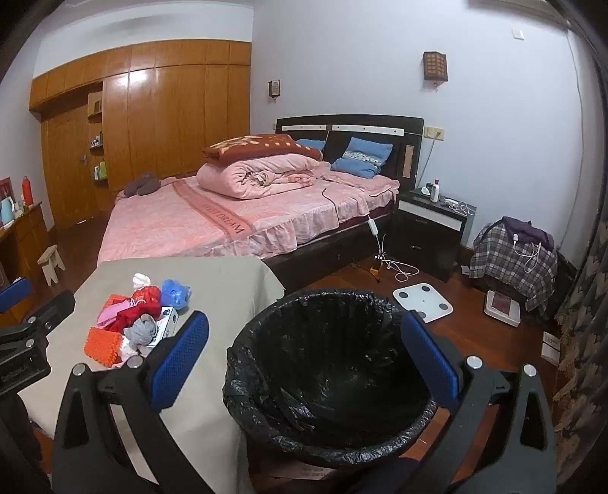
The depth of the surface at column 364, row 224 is 1.44 metres.
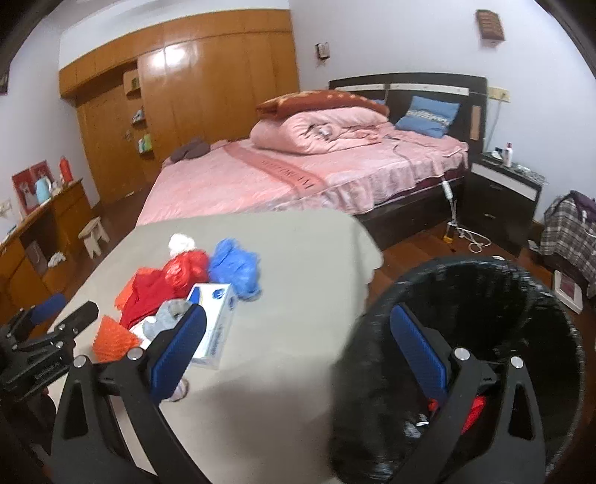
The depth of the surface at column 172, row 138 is 2.49 metres.
